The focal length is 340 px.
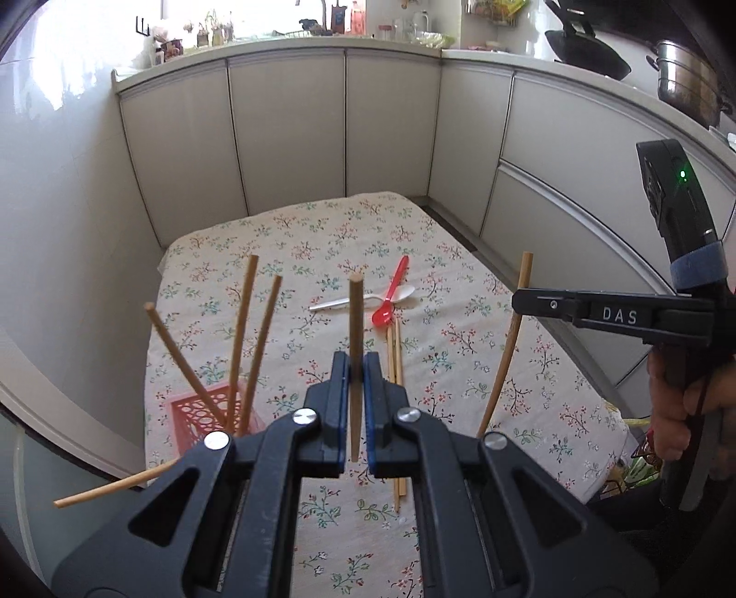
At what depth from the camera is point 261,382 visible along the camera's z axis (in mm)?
307

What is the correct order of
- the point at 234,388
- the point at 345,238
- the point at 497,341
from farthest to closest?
the point at 345,238
the point at 497,341
the point at 234,388

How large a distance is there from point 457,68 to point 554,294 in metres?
1.02

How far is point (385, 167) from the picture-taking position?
103.8cm

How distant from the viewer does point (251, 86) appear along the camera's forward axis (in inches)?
26.48

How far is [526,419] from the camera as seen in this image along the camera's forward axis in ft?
0.88

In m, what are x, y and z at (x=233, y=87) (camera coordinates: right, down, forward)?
(-0.372, -0.624, 0.652)

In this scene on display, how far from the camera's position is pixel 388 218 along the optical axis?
58.2 centimetres

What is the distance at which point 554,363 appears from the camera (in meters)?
0.32

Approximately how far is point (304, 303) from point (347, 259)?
0.399ft

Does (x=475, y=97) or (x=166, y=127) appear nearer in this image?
(x=166, y=127)

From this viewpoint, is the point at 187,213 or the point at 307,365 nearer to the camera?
the point at 307,365

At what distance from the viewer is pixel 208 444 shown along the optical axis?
0.05m

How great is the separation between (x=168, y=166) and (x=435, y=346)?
948mm

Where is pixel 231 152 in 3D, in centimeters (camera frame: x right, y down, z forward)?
(-40.6, -45.3, 79.5)

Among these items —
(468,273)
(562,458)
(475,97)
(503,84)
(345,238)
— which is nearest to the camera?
(562,458)

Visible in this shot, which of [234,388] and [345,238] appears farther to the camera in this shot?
[345,238]

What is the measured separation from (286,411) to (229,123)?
858 millimetres

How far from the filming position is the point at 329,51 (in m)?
0.67

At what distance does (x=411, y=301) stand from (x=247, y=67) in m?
0.84

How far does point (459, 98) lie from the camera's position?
2.611ft

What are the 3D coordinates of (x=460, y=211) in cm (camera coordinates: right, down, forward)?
(41.5, -30.2, 102.0)

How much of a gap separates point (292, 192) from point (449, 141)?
0.63 m
